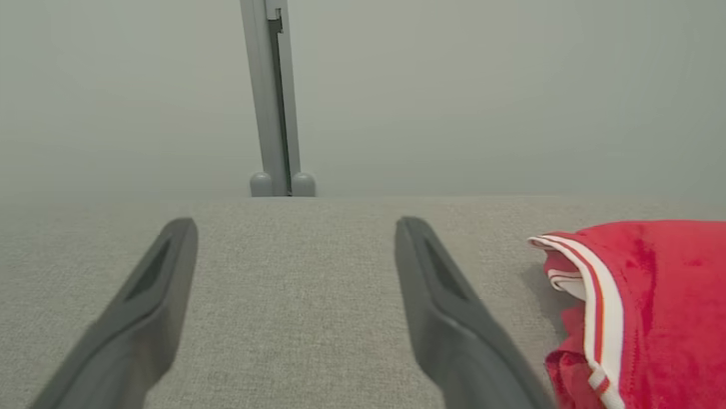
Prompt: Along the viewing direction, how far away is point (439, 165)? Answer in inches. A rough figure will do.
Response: Depth: 32 in.

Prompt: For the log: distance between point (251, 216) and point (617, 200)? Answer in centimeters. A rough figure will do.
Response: I get 34 cm.

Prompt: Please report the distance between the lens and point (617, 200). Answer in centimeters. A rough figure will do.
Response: Roughly 49 cm from the viewpoint.

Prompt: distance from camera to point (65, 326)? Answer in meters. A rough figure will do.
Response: 0.31 m.

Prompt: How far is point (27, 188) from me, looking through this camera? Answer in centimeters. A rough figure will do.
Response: About 83 cm from the camera.

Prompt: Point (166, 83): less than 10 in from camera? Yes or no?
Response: No.

